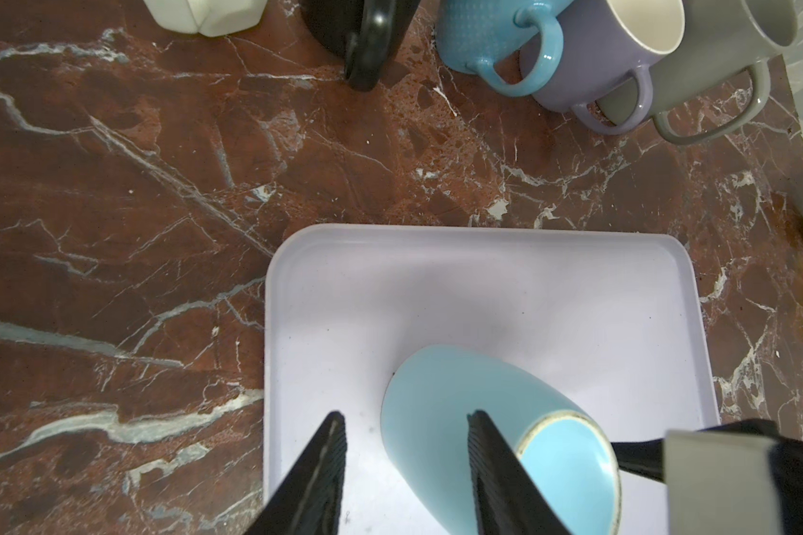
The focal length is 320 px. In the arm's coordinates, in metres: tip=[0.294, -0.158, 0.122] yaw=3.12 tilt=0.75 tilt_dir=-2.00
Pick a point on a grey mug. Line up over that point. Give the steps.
Grey mug: pixel (742, 21)
Spot straight below the gripper: (340, 375)
Gap right in the image ≈ 0.244 m
Gap up in the image ≈ 0.214 m
Image right, in the arm's axes = (cos(yaw), sin(yaw)) = (cos(3.12), sin(3.12)) = (-1.000, 0.022)
Image up, in the arm's axes = (-sin(yaw), cos(yaw)) = (-0.022, -1.000)
Move = gap right × image right + gap up × image up = 0.244 × (-1.000, 0.022) + 0.214 × (-0.022, -1.000) = (-0.249, -0.209) m
New position = tip + move = (0.294, -0.158) + (-0.249, -0.209) = (0.045, -0.367) m
Length of the move = √((-0.249)² + (-0.209)²) = 0.325 m
Lined up before the move (within 0.02 m)? 0.325 ≥ 0.02, so no
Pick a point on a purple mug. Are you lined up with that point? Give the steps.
Purple mug: pixel (608, 43)
Spot straight below the gripper: (340, 375)
Gap right in the image ≈ 0.162 m
Gap up in the image ≈ 0.204 m
Image right, in the arm's axes = (cos(yaw), sin(yaw)) = (cos(3.12), sin(3.12)) = (-1.000, 0.022)
Image up, in the arm's axes = (-sin(yaw), cos(yaw)) = (-0.022, -1.000)
Move = gap right × image right + gap up × image up = 0.162 × (-1.000, 0.022) + 0.204 × (-0.022, -1.000) = (-0.166, -0.200) m
New position = tip + move = (0.294, -0.158) + (-0.166, -0.200) = (0.128, -0.358) m
Length of the move = √((-0.166)² + (-0.200)²) = 0.260 m
Lined up (within 0.02 m)? 0.260 ≥ 0.02, so no
